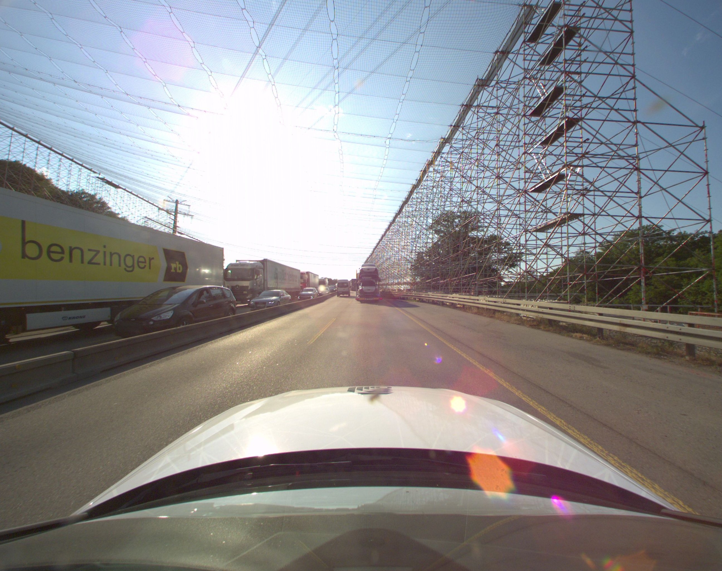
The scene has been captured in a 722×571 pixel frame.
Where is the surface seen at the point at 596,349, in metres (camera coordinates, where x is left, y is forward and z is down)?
(-5.29, 6.20, 1.48)

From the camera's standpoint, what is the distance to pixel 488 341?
728cm

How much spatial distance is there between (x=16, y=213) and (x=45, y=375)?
559 centimetres

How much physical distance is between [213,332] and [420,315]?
9.21 metres

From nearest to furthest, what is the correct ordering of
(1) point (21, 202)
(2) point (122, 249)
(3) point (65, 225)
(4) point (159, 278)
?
(1) point (21, 202) → (3) point (65, 225) → (2) point (122, 249) → (4) point (159, 278)

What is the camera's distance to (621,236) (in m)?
11.8

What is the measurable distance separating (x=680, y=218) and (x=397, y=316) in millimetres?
12407

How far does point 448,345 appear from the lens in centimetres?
685

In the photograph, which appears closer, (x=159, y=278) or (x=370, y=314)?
(x=159, y=278)

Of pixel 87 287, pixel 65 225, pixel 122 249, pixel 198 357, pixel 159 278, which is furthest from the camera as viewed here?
pixel 159 278

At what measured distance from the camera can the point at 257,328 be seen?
33.4 feet

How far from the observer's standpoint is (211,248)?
50.1 feet

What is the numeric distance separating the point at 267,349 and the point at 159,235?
28.5 feet

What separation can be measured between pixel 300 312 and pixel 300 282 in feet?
70.9

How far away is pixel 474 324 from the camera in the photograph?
10352 millimetres

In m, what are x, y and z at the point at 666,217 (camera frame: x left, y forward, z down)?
(-12.30, 11.08, -2.70)

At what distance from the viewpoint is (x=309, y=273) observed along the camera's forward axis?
43090 millimetres

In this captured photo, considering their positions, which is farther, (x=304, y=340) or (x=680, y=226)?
(x=680, y=226)

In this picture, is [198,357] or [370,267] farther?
[370,267]

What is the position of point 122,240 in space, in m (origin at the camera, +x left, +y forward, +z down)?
(8.71, 9.67, -1.55)

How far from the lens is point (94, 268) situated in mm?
8678

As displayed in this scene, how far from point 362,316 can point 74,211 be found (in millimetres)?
11057

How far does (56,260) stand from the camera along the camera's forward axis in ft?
24.9
